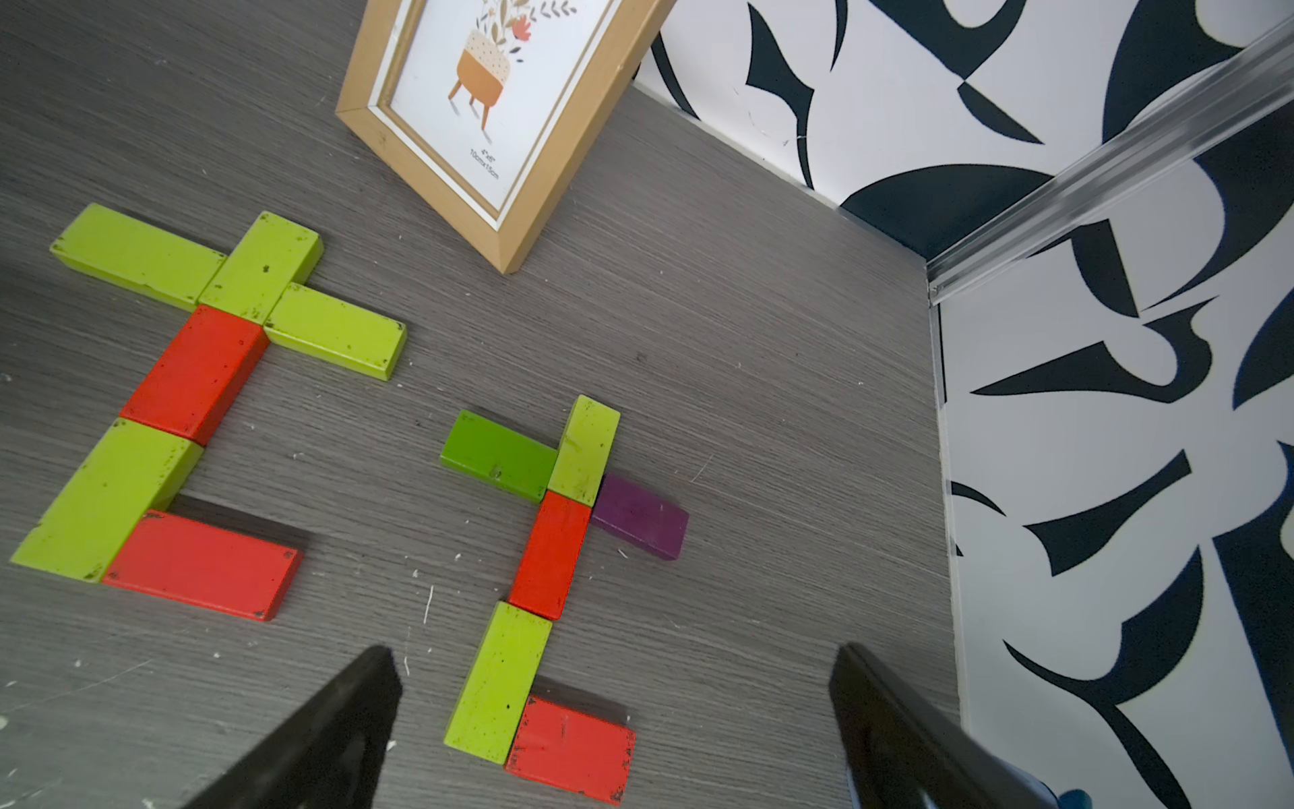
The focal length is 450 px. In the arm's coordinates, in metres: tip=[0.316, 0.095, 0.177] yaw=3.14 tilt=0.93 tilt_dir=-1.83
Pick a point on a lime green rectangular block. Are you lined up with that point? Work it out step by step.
Lime green rectangular block: pixel (496, 689)
Where the gripper would land, going straight down: (527, 642)
Error right in the picture ≈ -0.013 m
Error up in the picture ≈ -0.019 m
Picture right, in the arm's axes = (cos(yaw), sin(yaw)) = (cos(3.14), sin(3.14)) = (-1.000, 0.002)
Picture up, in the arm's axes = (-sin(yaw), cos(yaw)) = (-0.002, -1.000)
Move = error right × picture right + error up × picture up = -0.013 × (-1.000, 0.002) + (-0.019) × (-0.002, -1.000) = (0.013, 0.019) m
Goal = tip + move = (0.316, 0.095) + (0.013, 0.019) = (0.329, 0.114) m
Length of the move = √(0.013² + 0.019²) = 0.023 m
Lined up (within 0.02 m)? 0.023 ≥ 0.02, so no
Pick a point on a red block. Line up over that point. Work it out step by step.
Red block: pixel (182, 560)
Where the gripper would land, going straight down: (527, 642)
Error right in the picture ≈ -0.149 m
Error up in the picture ≈ 0.029 m
Picture right, in the arm's axes = (cos(yaw), sin(yaw)) = (cos(3.14), sin(3.14)) = (-1.000, 0.002)
Picture up, in the arm's axes = (-sin(yaw), cos(yaw)) = (-0.002, -1.000)
Move = error right × picture right + error up × picture up = -0.149 × (-1.000, 0.002) + 0.029 × (-0.002, -1.000) = (0.149, -0.029) m
Goal = tip + move = (0.316, 0.095) + (0.149, -0.029) = (0.465, 0.066) m
Length of the move = √(0.149² + (-0.029)²) = 0.152 m
Lined up before the move (within 0.02 m)? 0.152 ≥ 0.02, so no
